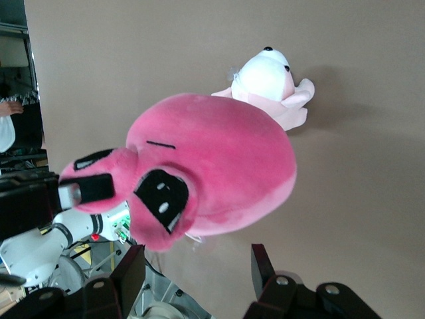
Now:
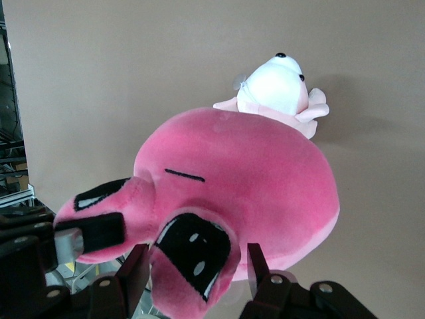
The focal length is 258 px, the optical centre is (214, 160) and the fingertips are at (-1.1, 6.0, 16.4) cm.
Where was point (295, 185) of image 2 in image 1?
[249, 151]
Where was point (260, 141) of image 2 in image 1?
[223, 117]
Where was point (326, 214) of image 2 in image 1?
[278, 177]
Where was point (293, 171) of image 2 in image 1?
[249, 140]
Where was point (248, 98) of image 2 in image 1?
[240, 87]
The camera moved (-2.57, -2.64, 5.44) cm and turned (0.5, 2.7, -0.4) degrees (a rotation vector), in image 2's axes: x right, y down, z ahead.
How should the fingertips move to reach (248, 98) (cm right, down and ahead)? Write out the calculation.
Same point in image 1: (240, 87)
Lens distortion: small
Corrected for the turn = (240, 87) rotated by (-0.5, -2.7, 0.4) degrees = (228, 90)
Shift in x = 228 - 248 = -20 px
Pixels from centre = 228 - 214 = 14 px
Depth = (focal length × move right - pixels from centre × move ahead) / shift = (258 × (-2.57) - 14 × 5.44) / (-20) = (-663.06 - 76.16) / (-20) = -739.22 / (-20) = 37.0 cm
Right of the camera = (x - centre x) × depth / focal length = (248 - 214) × 37.0 / 258 = 4.9 cm
Down from the camera = (y - centre y) × depth / focal length = (98 - 160) × 37.0 / 258 = -8.9 cm
From the fingertips = (right, down, depth) - fingertips = (4.9, -8.9, 37.0) - (-1.1, 6.0, 16.4) = (6.0, -14.9, 20.6) cm
Is that point where the fingertips would close? no
